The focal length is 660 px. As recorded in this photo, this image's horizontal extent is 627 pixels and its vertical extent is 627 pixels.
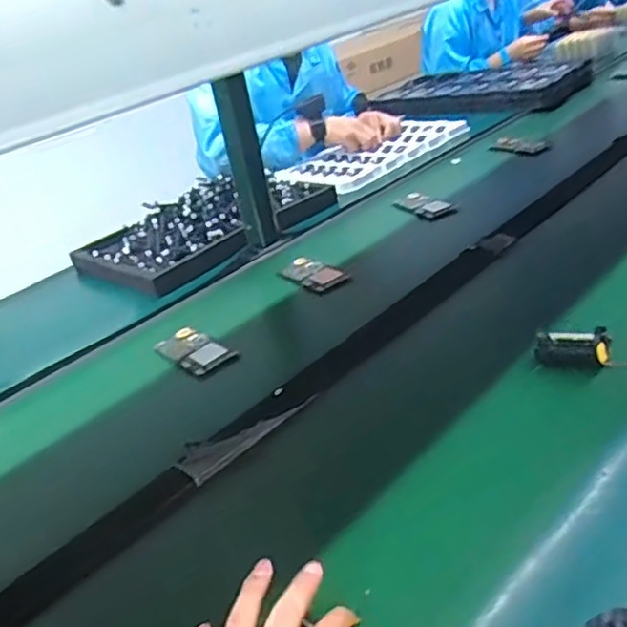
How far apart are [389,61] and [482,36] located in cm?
73.6

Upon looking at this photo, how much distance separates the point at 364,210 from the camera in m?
1.236

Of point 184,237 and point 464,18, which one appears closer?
point 184,237

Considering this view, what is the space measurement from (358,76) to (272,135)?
1508 mm

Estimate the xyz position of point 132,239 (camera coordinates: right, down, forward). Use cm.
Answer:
(-30.8, -12.6, 112.1)

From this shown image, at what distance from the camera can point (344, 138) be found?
4.696 feet

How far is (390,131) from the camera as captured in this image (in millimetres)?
1514

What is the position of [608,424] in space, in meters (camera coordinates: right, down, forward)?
(0.283, 0.106, 0.634)

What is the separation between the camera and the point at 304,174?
1391 millimetres

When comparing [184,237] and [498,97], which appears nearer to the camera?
[184,237]

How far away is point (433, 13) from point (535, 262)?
948 mm

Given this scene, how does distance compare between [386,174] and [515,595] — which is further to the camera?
[386,174]

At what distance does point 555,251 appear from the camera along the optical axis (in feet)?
4.658

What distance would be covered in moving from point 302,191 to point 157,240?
0.301 meters

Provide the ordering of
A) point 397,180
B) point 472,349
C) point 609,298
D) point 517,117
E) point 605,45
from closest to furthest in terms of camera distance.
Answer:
point 609,298
point 472,349
point 397,180
point 517,117
point 605,45

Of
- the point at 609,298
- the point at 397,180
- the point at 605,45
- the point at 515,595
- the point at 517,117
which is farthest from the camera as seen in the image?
the point at 605,45

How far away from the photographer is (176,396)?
2.690ft

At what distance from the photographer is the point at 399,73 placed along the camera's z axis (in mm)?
2733

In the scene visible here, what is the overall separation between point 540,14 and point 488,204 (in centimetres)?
127.7

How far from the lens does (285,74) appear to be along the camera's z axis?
1557 millimetres

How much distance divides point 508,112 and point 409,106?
9.66 inches

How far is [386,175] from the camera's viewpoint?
1.331m

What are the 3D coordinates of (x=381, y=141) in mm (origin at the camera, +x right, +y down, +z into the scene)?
(154, -389, 1497)
